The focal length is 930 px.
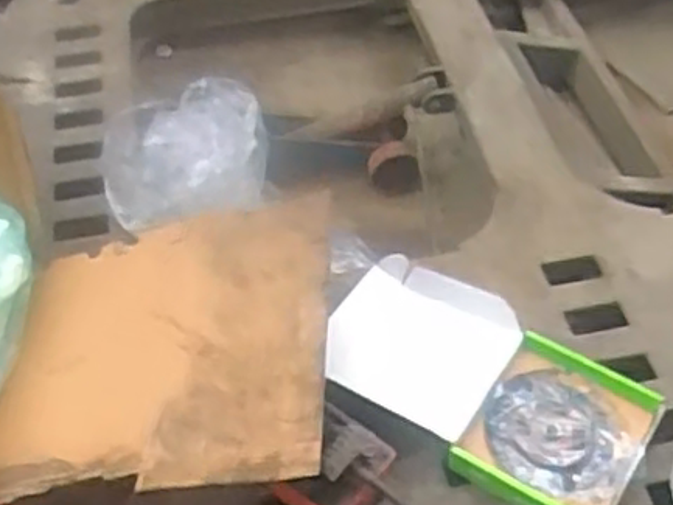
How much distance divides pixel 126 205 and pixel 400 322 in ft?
1.814

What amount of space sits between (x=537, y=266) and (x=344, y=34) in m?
1.102

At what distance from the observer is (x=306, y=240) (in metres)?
1.440

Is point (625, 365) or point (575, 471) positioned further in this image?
point (625, 365)

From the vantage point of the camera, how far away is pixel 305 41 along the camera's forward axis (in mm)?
2546

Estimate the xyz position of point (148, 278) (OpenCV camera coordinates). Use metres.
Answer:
(-0.318, 0.043, 1.578)

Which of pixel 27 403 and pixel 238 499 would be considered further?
pixel 27 403

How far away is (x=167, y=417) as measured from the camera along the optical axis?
1.343 m

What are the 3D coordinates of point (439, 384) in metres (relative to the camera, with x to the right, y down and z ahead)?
(0.157, 0.200, 1.448)

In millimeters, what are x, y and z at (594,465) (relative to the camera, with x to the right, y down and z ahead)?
(376, 307, 1393)

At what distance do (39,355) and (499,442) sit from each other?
798 mm

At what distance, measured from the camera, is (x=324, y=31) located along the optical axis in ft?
8.215

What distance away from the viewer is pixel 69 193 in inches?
73.33

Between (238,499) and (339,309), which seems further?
(339,309)

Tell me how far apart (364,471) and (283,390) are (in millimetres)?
154

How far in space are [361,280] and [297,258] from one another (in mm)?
212

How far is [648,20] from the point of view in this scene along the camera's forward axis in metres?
2.529

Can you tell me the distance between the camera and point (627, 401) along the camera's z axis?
1.482 meters

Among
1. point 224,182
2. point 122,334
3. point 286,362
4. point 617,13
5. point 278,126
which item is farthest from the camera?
point 617,13

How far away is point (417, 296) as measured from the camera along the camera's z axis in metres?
1.570

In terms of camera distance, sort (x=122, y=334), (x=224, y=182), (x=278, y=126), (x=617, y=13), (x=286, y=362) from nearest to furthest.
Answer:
(x=286, y=362)
(x=122, y=334)
(x=224, y=182)
(x=278, y=126)
(x=617, y=13)

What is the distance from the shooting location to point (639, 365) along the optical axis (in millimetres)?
1553

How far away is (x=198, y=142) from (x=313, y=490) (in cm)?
70.2
